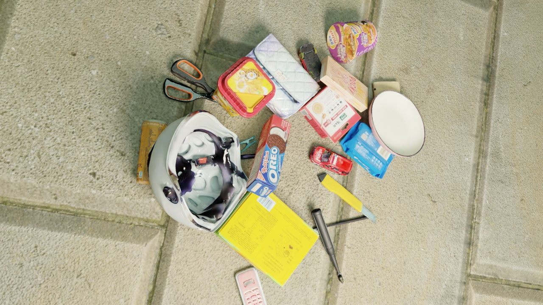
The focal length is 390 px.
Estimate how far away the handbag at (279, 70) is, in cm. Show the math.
Opposite edges: (251, 50), (302, 106)
Actual size ~ 19.3 cm
Size in the image = sqrt((302 - 251)**2 + (106 - 50)**2) = 76 px
Distance from the camera = focal length * actual size / size in the image = 390 * 19.3 / 76 = 99.0 cm
